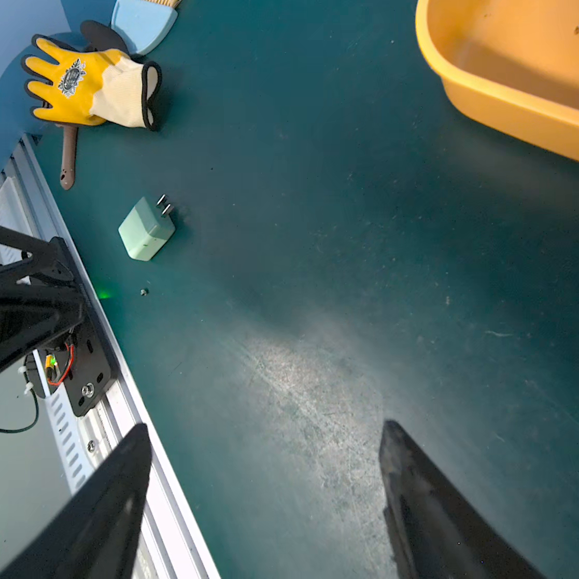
> Check whether the yellow bin @ x=528, y=79 sits less than 15 centimeters away from the jaw tips.
no
